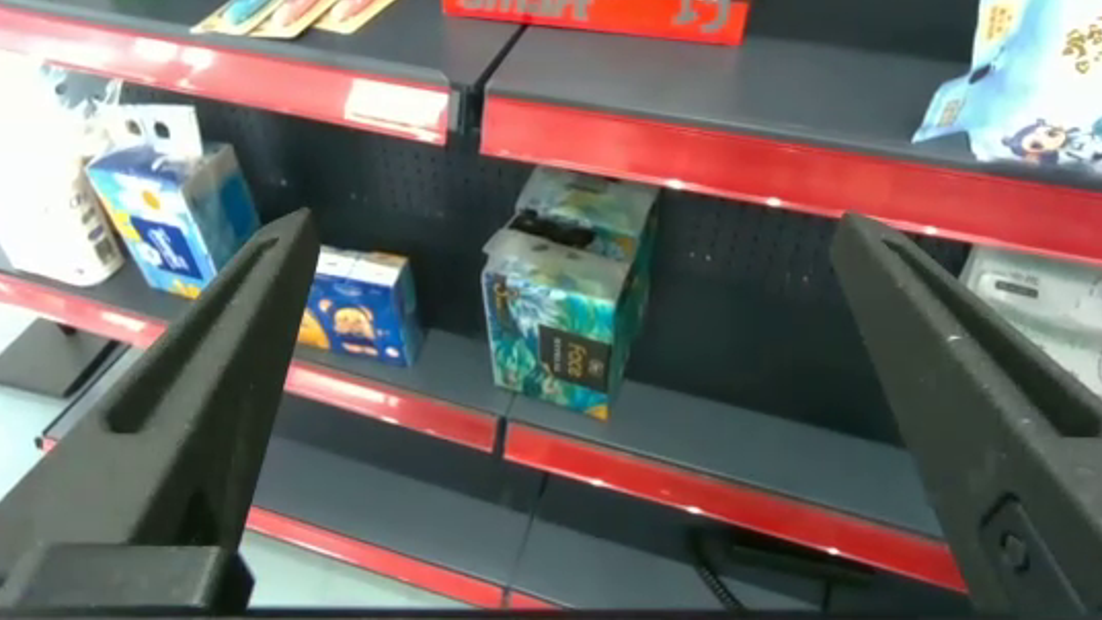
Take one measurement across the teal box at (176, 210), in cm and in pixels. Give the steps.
Real size ~ 14.8 cm
Endpoints: (124, 239), (241, 175)
Size in pixels = sqrt((241 - 124)**2 + (239 - 175)**2) = 133 px
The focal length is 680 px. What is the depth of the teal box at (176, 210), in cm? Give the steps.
Distance = focal length * real size / size in pixels = 680 * 14.8 / 133 = 75.7 cm
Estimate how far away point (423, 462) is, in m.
1.01
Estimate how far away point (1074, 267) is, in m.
0.62
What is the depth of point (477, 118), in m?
0.46
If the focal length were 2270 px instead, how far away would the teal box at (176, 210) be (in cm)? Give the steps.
Distance = focal length * real size / size in pixels = 2270 * 14.8 / 133 = 252.6 cm
